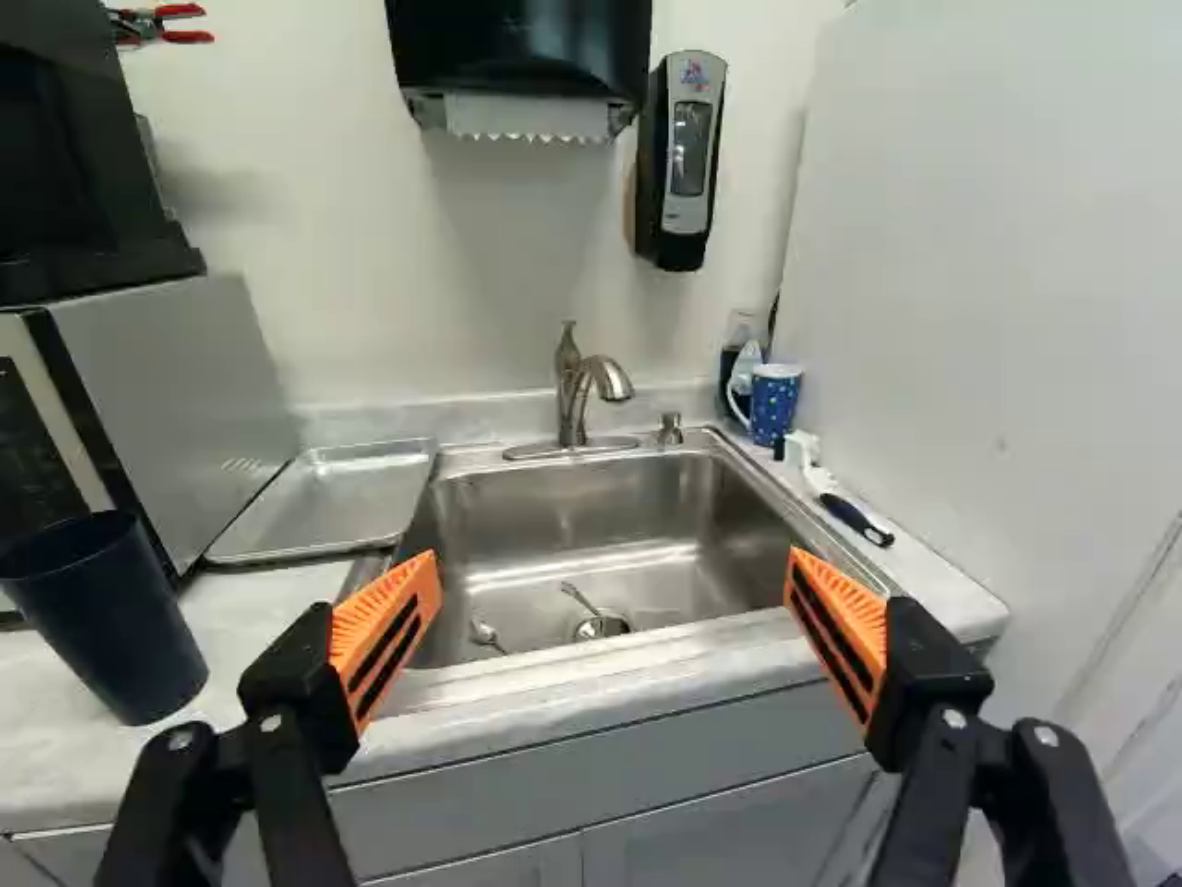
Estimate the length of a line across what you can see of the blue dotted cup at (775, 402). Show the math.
True span ≈ 11.2 cm
Edges: (752, 375), (792, 421)
Apparent span = √((792 − 752)² + (421 − 375)²) = 61 px
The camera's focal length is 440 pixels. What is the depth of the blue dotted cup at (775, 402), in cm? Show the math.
Distance = focal length × true span ÷ apparent span = 440 × 11.2 ÷ 61 = 80.8 cm
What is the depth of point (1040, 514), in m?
0.435
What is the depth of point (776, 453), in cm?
80.6
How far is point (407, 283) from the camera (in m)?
0.754
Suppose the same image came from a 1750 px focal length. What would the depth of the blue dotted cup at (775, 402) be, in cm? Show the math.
Distance = focal length × true span ÷ apparent span = 1750 × 11.2 ÷ 61 = 321.3 cm
